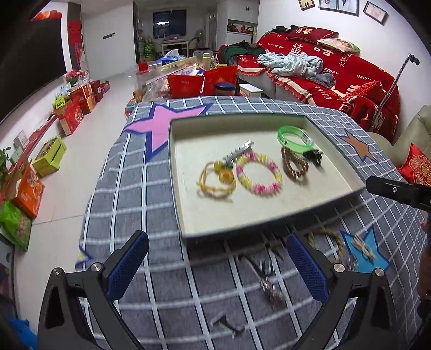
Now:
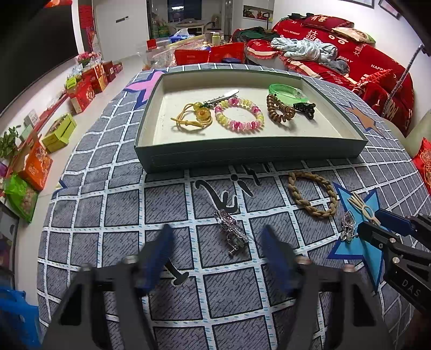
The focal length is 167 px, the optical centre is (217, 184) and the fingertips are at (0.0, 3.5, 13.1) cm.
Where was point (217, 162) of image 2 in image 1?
[250, 232]
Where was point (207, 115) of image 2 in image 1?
[231, 178]
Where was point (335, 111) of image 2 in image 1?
[339, 155]
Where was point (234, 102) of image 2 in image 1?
[251, 157]
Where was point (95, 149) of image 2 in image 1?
[114, 214]
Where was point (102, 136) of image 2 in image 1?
[118, 197]
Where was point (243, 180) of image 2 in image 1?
[274, 248]
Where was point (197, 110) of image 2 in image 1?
[219, 170]
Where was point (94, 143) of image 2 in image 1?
[110, 205]
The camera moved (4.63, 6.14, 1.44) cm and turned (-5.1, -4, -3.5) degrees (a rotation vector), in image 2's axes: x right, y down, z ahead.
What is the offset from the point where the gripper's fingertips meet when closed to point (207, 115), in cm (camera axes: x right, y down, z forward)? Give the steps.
In image 1: (231, 178)
Lens distortion: too large to triangulate
Estimated depth ≈ 19.9 cm
Right of the camera ≈ -1.3 cm
Down from the camera ≈ -8.7 cm
From the fingertips = (right, down, depth) − fingertips = (-1.3, -8.7, 19.9) − (0.0, 3.5, 13.1) = (-1.3, -12.2, 6.8) cm
If I closed now, would that point be between the fingertips? no
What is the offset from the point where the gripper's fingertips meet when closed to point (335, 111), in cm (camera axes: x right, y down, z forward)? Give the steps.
In image 1: (339, 155)
Lens distortion: too large to triangulate
Estimated depth ≈ 21.1 cm
Right of the camera ≈ 20.1 cm
Down from the camera ≈ -12.4 cm
From the fingertips = (right, down, depth) − fingertips = (20.1, -12.4, 21.1) − (0.0, 3.5, 13.1) = (20.1, -15.9, 8.0) cm
If I closed now, would that point be between the fingertips? no
